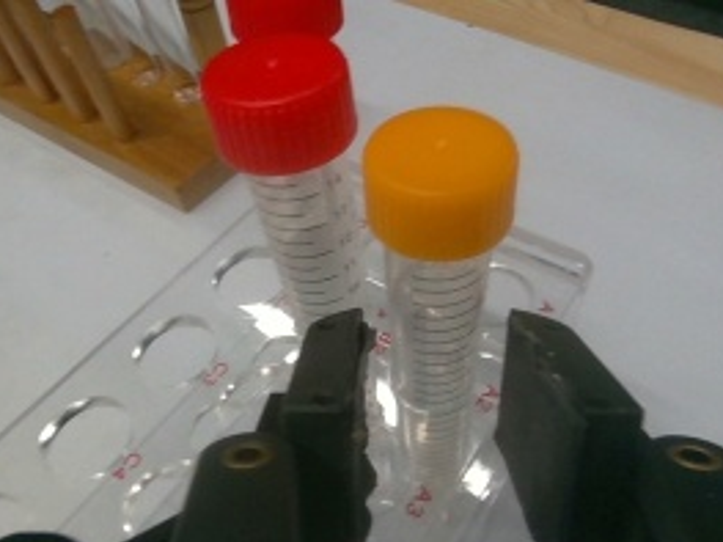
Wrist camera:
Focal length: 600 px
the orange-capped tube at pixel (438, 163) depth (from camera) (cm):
7.6
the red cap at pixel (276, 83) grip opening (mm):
19
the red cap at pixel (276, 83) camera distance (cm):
7.8
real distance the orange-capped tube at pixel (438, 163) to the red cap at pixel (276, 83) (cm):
2.4
